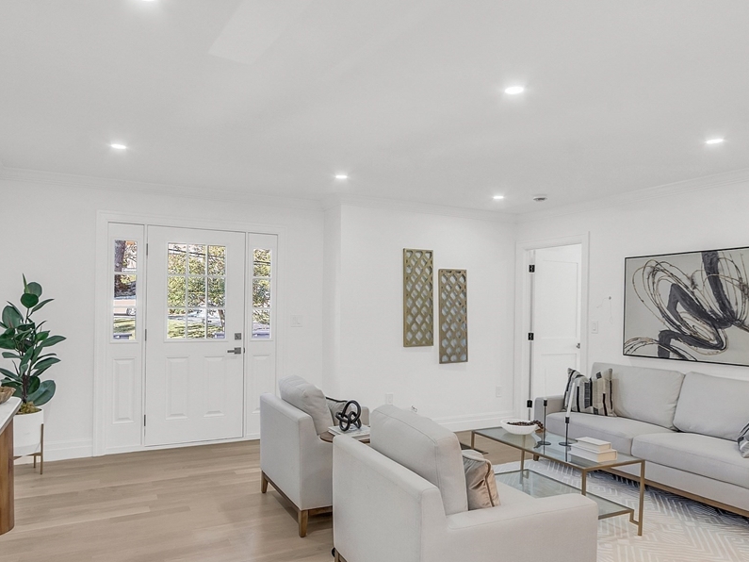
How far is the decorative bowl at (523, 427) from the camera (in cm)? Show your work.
Edges: (502, 427), (540, 427)
True size ≈ 25.9 cm
Size in pixels = 540 - 502 = 38 px
Focal length ≈ 560 px
Distance from the camera = focal length × true size / size in pixels = 560 × 25.9 / 38 = 381.7 cm
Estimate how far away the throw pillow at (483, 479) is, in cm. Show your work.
Edges: (475, 450), (482, 508)
True size ≈ 22.9 cm
Size in pixels = √((482 - 475)² + (508 - 450)²) = 58 px
Distance from the camera = focal length × true size / size in pixels = 560 × 22.9 / 58 = 221.1 cm
